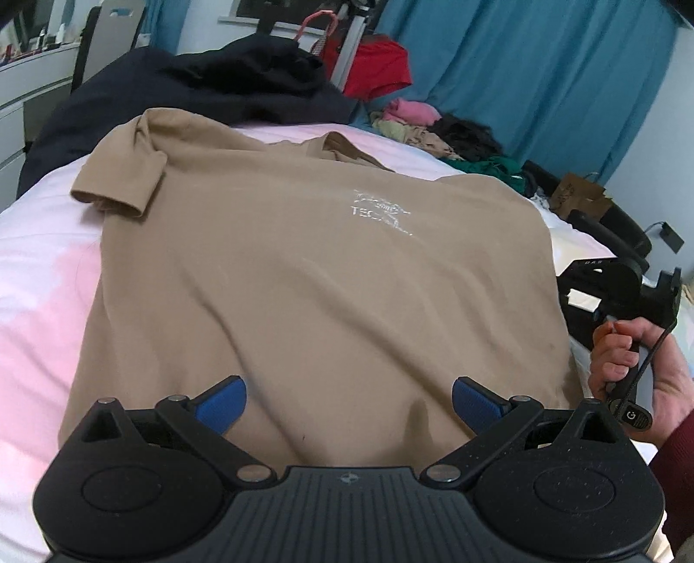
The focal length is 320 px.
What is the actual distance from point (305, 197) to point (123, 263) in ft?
0.504

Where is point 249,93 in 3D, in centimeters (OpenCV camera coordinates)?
(-14.5, -29.6, 37.4)

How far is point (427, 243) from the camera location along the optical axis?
10.00 inches

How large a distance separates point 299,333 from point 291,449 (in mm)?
60

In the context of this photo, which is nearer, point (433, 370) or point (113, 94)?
point (433, 370)

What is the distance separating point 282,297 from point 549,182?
74.76 inches

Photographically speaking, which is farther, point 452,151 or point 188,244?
point 452,151

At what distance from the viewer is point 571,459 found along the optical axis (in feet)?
0.180

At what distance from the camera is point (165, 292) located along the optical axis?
0.165 m

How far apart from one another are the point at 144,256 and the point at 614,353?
366 mm

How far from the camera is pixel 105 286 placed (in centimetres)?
14.7

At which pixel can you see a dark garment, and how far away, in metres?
(195, 91), 0.328 metres

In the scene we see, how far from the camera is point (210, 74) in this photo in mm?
326

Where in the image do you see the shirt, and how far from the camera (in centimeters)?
[312, 277], 19.0 centimeters

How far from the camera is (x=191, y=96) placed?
322 millimetres

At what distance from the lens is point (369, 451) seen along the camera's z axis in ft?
0.458

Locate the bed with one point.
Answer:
(39, 277)

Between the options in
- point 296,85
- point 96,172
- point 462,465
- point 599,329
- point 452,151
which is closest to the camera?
point 462,465

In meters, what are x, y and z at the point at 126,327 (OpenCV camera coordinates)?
(-0.121, 0.014, 0.143)

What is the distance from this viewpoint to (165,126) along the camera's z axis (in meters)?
0.218
